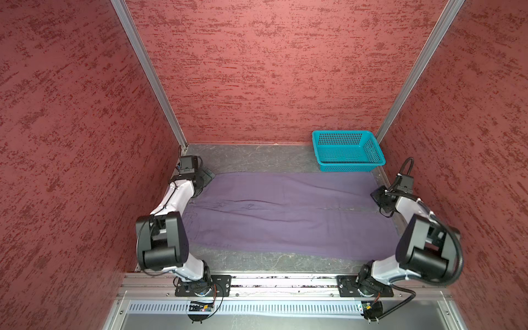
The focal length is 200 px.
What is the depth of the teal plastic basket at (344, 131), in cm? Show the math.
Edges: (312, 131), (375, 131)
Actual size ≈ 37.1 cm
Size in the image = 375 - 312 = 63 px
Distance from the camera = focal length × actual size / size in the image = 200 × 37.1 / 63 = 117.8 cm
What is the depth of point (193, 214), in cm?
92.9
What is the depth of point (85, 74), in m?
0.601
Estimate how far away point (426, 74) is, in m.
0.866
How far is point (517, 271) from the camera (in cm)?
54.5
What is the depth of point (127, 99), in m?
0.782
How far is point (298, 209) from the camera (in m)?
0.963
